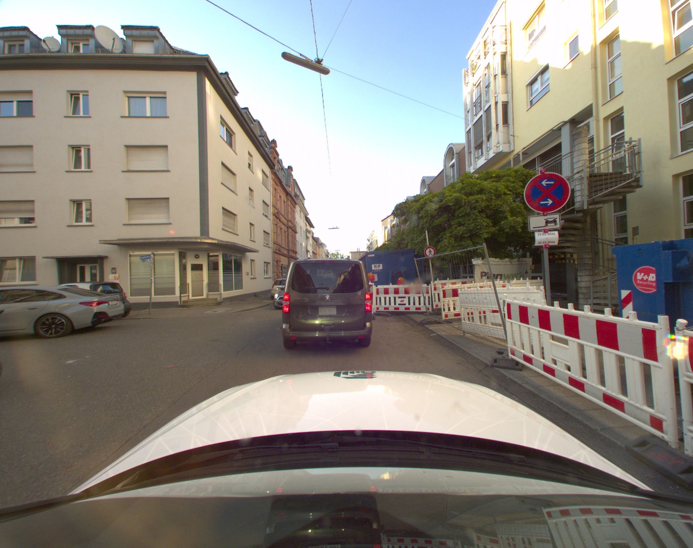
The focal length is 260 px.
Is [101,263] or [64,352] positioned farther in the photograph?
[101,263]

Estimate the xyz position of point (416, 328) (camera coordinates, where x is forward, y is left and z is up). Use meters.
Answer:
(7.50, -1.90, -1.58)

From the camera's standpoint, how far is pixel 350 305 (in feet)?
16.9

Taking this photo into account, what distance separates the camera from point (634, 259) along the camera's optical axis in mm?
3438

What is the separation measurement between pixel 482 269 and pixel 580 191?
11.5 feet

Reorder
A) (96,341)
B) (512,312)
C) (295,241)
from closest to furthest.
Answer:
(512,312) → (96,341) → (295,241)

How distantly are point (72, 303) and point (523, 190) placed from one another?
1126 cm

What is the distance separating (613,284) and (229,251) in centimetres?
1680

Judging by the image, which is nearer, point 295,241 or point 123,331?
point 123,331

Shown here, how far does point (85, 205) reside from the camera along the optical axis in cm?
1339

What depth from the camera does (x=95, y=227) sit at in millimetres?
13182

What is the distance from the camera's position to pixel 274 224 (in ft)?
86.5

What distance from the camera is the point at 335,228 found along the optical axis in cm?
3213

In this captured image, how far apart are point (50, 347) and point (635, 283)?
1151 centimetres

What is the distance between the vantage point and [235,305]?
559 inches

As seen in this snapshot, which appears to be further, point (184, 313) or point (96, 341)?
point (184, 313)

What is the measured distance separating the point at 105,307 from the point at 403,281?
33.9 feet

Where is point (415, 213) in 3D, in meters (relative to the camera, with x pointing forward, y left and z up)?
(10.39, -2.58, 2.34)

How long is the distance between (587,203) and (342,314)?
7977 millimetres

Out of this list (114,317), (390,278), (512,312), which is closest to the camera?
(512,312)

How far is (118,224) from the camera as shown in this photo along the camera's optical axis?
13.2 m

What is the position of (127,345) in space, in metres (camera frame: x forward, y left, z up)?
(6.20, 5.35, -1.72)

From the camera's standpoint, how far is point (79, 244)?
43.0ft
